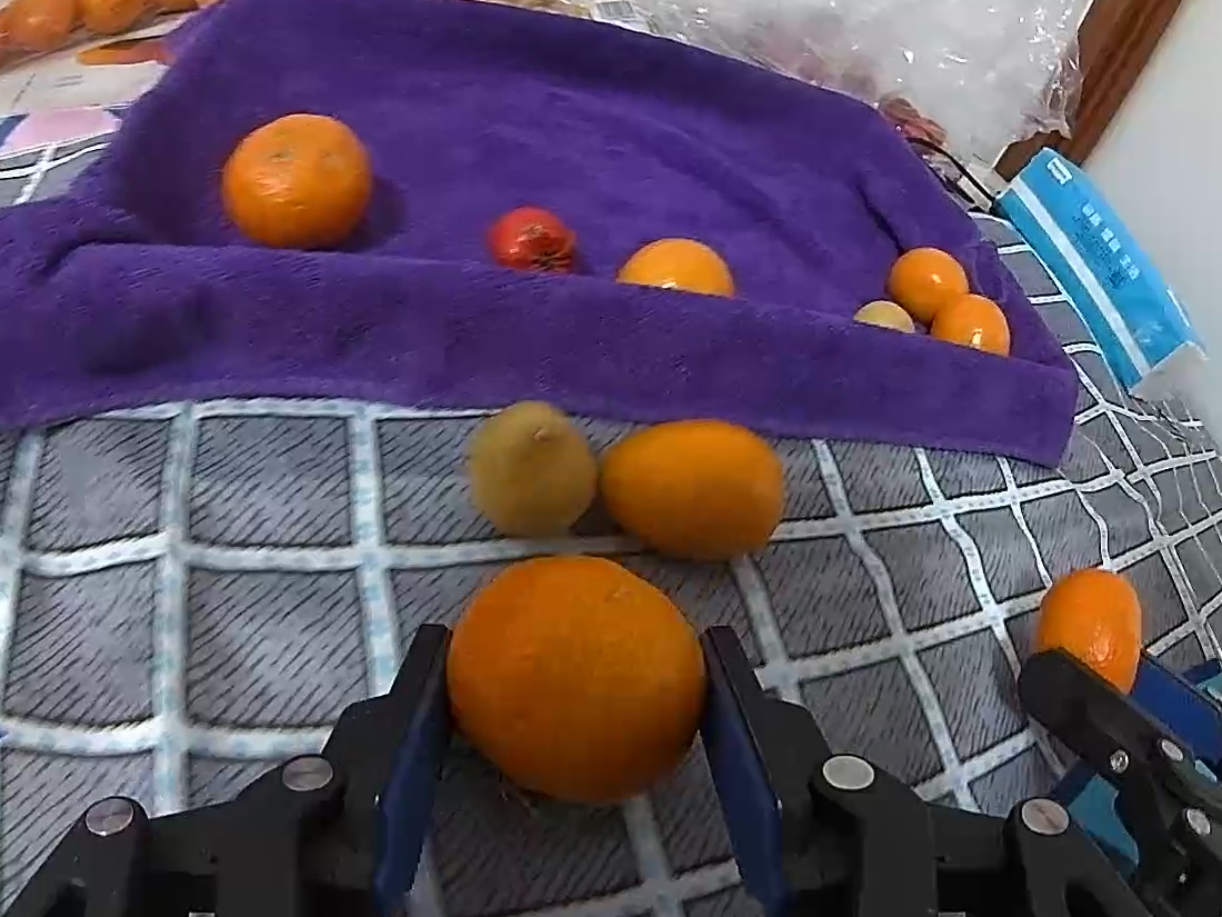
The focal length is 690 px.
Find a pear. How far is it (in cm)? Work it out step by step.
Location: (532, 468)
Opposite edges: (482, 424), (578, 520)
Size in the image = sqrt((578 - 482)^2 + (520 - 424)^2) = 136 px
Physical size ≈ 2.8 cm
Depth = focal length * physical size / size in the image = 690 * 2.8 / 136 = 14.2 cm
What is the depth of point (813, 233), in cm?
26.0
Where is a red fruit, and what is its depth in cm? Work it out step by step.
Location: (532, 240)
Opposite edges: (487, 237), (574, 240)
Size in the image = sqrt((574 - 487)^2 + (240 - 237)^2) = 87 px
Physical size ≈ 2.4 cm
Depth = focal length * physical size / size in the image = 690 * 2.4 / 87 = 19.0 cm
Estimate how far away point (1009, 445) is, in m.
0.211
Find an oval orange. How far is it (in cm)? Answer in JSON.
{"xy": [690, 488], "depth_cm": 14.1}
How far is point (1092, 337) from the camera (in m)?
0.299
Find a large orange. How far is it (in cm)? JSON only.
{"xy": [577, 677], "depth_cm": 9.5}
